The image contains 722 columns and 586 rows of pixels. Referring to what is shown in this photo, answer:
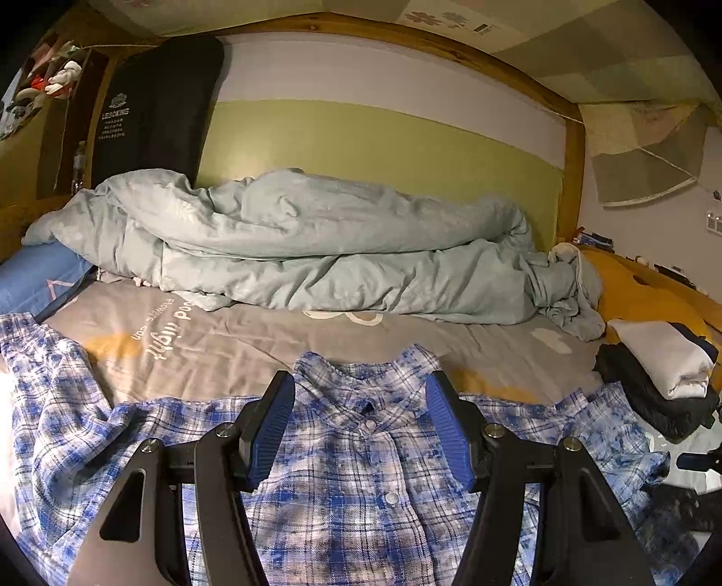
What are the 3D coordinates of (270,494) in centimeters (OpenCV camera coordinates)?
(-7.5, 15.9, 18.2)

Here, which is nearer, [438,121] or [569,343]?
[569,343]

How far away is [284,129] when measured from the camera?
29.14 inches

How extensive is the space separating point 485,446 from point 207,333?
44.5 cm

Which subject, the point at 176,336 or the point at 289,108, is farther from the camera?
the point at 289,108

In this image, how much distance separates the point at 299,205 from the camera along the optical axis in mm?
538

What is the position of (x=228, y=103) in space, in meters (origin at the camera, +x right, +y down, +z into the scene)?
(-0.439, -0.669, 0.673)

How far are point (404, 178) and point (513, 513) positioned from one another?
3.067 feet

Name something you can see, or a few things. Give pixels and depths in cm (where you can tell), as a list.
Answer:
- blue pillow (36, 280)
- crumpled pale green duvet (316, 253): 52.8 cm
- orange pillow (641, 293)

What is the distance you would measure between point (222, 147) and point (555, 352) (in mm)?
1097

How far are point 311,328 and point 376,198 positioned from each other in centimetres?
33.0

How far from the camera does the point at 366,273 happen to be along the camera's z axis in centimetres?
53.7

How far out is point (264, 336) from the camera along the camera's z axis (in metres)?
0.436

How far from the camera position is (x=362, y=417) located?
0.290 metres

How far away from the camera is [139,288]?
497mm

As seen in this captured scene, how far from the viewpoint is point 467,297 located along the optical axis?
0.577 meters

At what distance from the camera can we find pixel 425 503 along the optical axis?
19.1 centimetres

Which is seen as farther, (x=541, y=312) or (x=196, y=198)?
(x=541, y=312)
